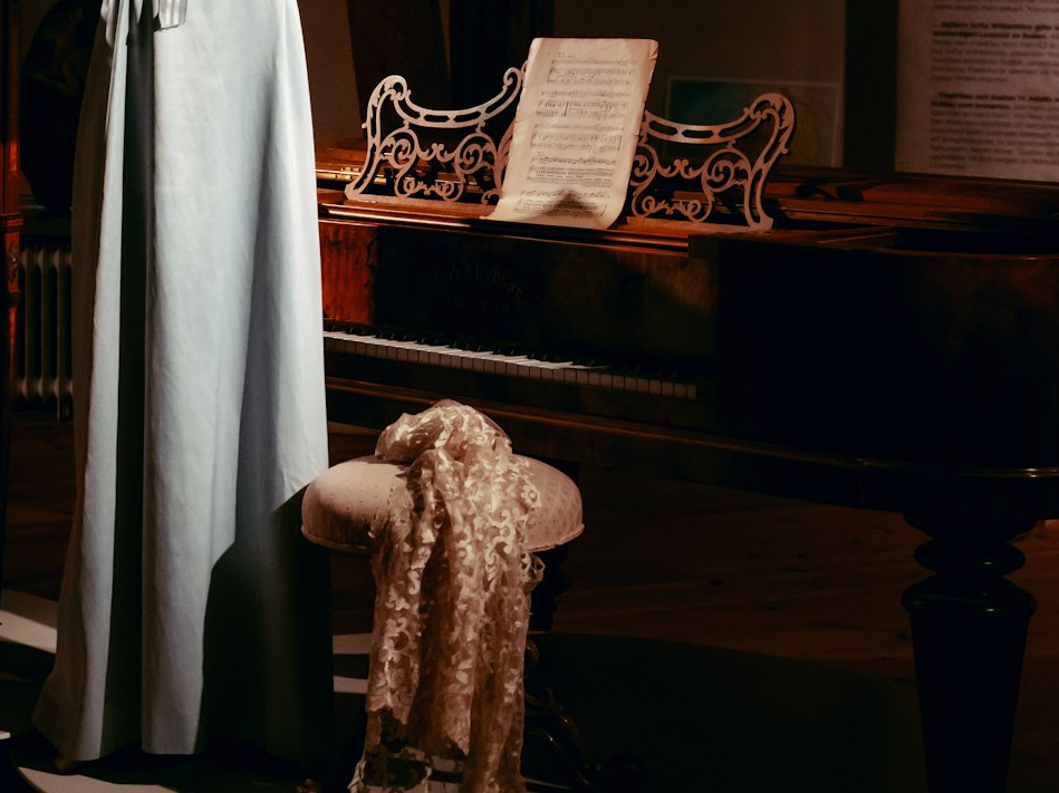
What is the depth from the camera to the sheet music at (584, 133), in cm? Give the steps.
Opposite edges: (595, 39), (553, 225)
Actual span across the line of sight ~ 31.4 cm
Span in pixels = sqrt((595 - 553)**2 + (225 - 39)**2) = 191 px
Focal length ~ 2090 px
Depth = focal length * actual span / span in pixels = 2090 * 31.4 / 191 = 343.6 cm
